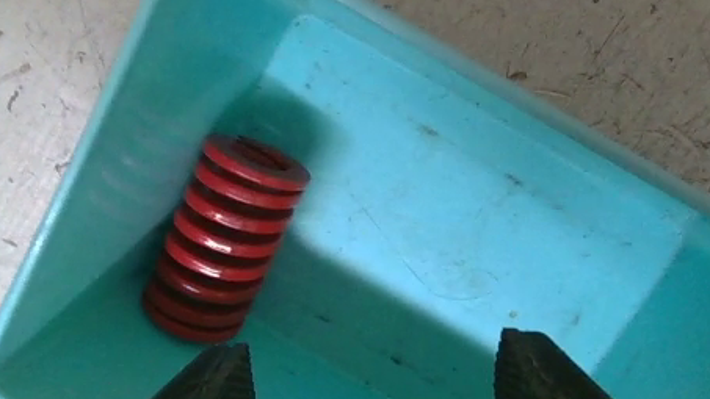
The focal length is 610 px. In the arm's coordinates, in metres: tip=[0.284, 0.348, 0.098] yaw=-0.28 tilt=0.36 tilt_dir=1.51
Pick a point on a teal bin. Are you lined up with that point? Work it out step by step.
Teal bin: at (464, 213)
Going straight down, the gripper lands at: (390, 235)
Error right in the picture ≈ 0.022 m
Error up in the picture ≈ 0.007 m
Picture right, in the arm's axes = (cos(yaw), sin(yaw)) = (cos(-0.28), sin(-0.28)) = (0.961, -0.276)
Picture up, in the arm's axes = (-sin(yaw), cos(yaw)) = (0.276, 0.961)
Move = error right × picture right + error up × picture up = 0.022 × (0.961, -0.276) + 0.007 × (0.276, 0.961) = (0.023, 0.001) m
New position = tip + move = (0.284, 0.348) + (0.023, 0.001) = (0.307, 0.349) m
Distance to move = √(0.023² + 0.001²) = 0.023 m
Lined up (within 0.02 m)? 0.023 ≥ 0.02, so no
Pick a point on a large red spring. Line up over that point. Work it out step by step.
Large red spring: at (245, 190)
Going straight down, the gripper lands at: (390, 235)
Error right in the picture ≈ -0.034 m
Error up in the picture ≈ 0.018 m
Picture right, in the arm's axes = (cos(yaw), sin(yaw)) = (cos(-0.28), sin(-0.28)) = (0.961, -0.276)
Picture up, in the arm's axes = (-sin(yaw), cos(yaw)) = (0.276, 0.961)
Move = error right × picture right + error up × picture up = -0.034 × (0.961, -0.276) + 0.018 × (0.276, 0.961) = (-0.028, 0.027) m
New position = tip + move = (0.284, 0.348) + (-0.028, 0.027) = (0.256, 0.375) m
Distance to move = √((-0.028)² + 0.027²) = 0.039 m
Lined up before moving (within 0.02 m)? 0.039 ≥ 0.02, so no
